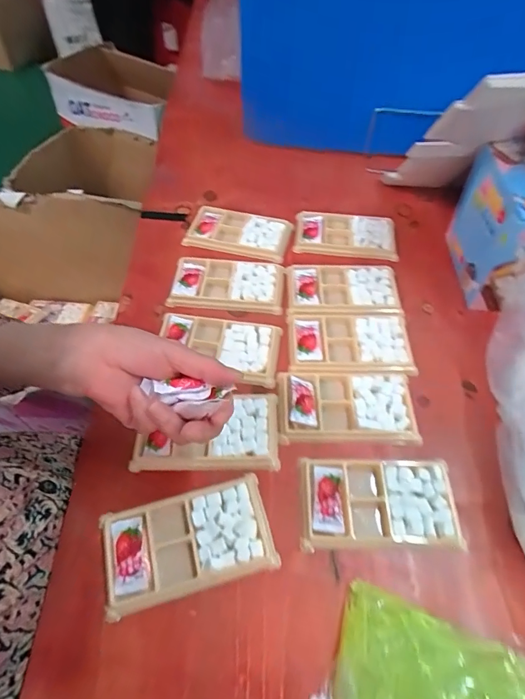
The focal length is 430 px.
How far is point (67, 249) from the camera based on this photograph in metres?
0.881

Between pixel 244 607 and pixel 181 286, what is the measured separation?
0.344 m

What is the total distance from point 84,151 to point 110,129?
0.148 metres

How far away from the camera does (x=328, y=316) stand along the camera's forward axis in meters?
0.503

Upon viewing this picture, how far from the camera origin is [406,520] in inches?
14.48

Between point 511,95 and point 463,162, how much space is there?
18.8cm

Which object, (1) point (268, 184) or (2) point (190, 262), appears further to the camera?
(1) point (268, 184)

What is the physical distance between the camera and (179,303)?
1.671ft

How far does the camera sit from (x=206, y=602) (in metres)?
0.336

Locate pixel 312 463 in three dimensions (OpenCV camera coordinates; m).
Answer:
(0.047, 0.106, 0.396)

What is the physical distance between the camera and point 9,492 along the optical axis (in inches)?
14.67

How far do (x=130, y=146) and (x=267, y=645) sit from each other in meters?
1.605

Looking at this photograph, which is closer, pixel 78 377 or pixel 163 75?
pixel 78 377

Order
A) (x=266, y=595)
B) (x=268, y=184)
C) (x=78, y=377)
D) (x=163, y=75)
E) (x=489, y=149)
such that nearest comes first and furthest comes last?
(x=78, y=377) < (x=266, y=595) < (x=489, y=149) < (x=268, y=184) < (x=163, y=75)

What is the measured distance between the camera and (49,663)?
31.1cm

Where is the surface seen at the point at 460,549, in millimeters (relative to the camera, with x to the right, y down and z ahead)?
(168, 170, 362)

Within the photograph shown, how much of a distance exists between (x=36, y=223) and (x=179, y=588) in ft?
2.620

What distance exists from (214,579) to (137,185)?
151.2 cm

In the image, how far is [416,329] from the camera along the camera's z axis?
514mm

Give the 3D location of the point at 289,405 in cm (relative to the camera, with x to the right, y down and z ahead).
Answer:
(2.7, 5.6, 42.7)

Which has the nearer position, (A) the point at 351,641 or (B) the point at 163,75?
(A) the point at 351,641

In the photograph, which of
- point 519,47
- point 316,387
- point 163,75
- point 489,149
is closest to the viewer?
point 316,387

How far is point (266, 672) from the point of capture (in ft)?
1.009
